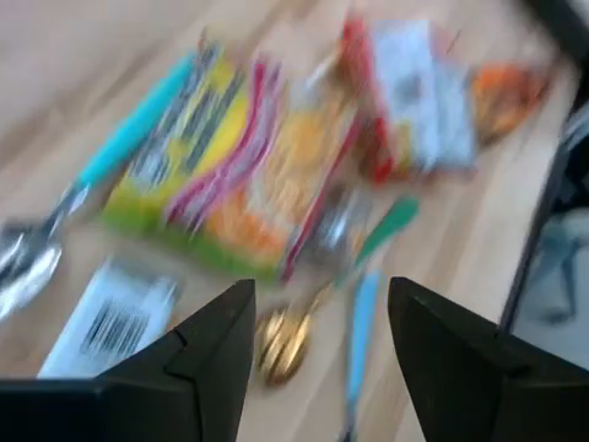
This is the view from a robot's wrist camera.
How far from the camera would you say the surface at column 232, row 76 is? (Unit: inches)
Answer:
9.1 inches
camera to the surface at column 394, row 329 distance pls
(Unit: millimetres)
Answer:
102 millimetres
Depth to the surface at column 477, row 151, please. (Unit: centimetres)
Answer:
39.5 centimetres
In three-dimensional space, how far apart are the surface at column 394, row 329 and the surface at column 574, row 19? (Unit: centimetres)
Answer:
58.4 centimetres
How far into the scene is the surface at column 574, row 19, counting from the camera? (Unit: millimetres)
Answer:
499 millimetres
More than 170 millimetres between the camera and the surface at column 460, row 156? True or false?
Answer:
True
